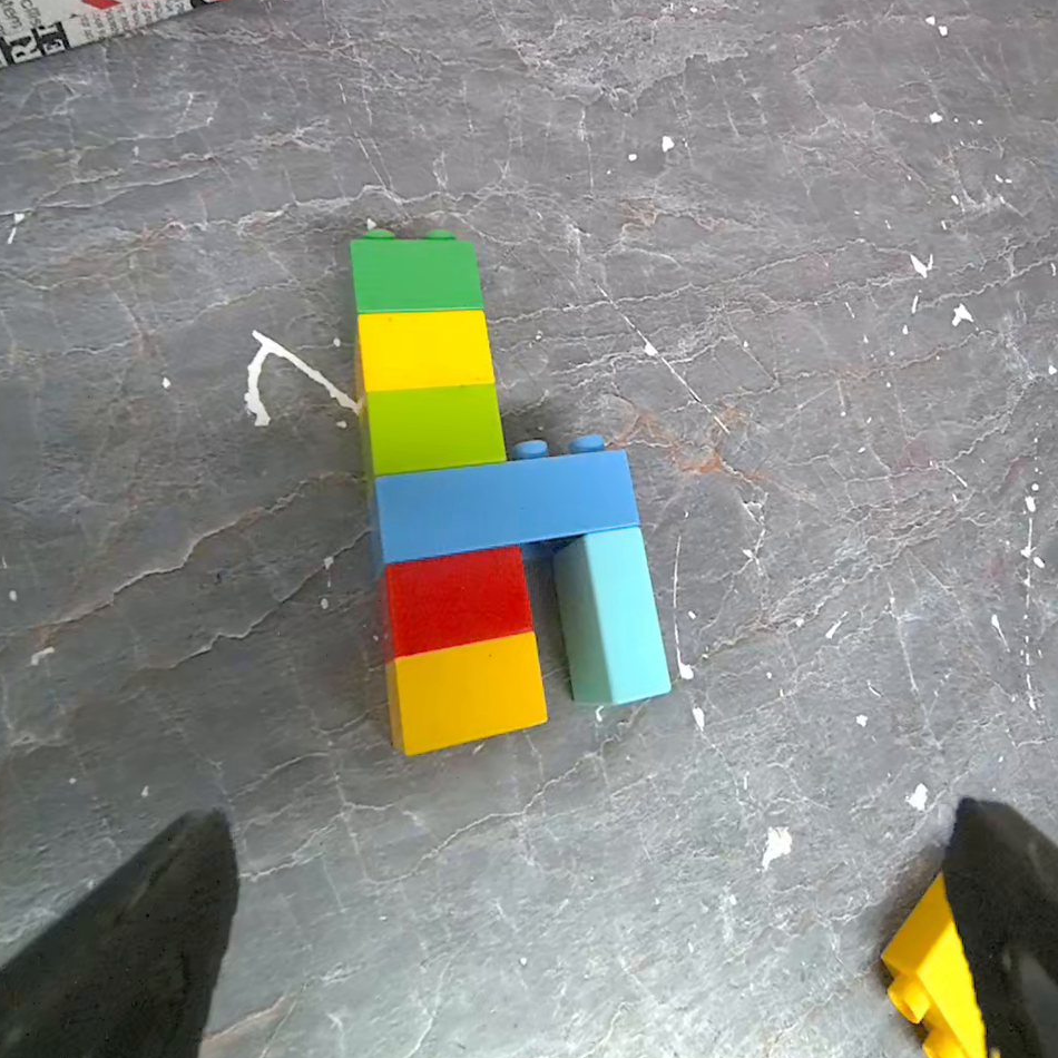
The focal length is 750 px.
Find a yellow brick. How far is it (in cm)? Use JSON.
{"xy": [412, 348], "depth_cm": 18.3}
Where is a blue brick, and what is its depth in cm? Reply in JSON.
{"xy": [531, 501], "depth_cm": 18.1}
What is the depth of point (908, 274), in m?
0.292
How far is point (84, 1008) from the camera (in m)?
0.069
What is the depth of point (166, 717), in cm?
17.1
